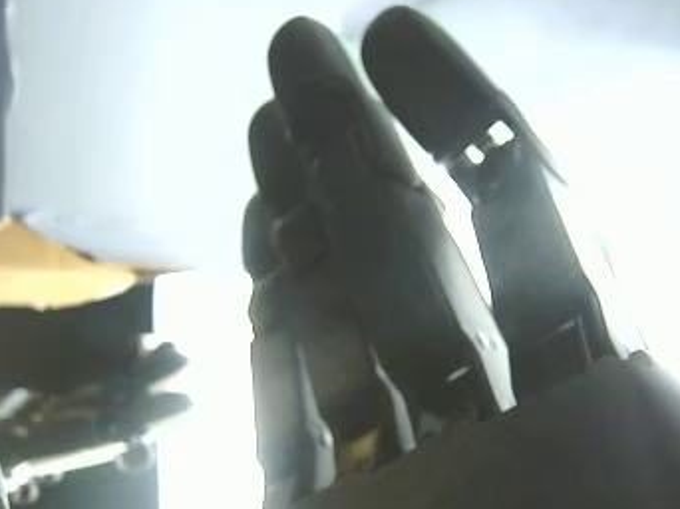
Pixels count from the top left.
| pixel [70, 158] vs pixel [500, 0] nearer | Pixel [70, 158]. |
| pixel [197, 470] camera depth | 58.6 centimeters. |
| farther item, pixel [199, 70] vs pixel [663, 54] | Pixel [663, 54]. |
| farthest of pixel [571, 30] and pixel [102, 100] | Pixel [571, 30]. |
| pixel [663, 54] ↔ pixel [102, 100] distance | 23.9 centimeters. |
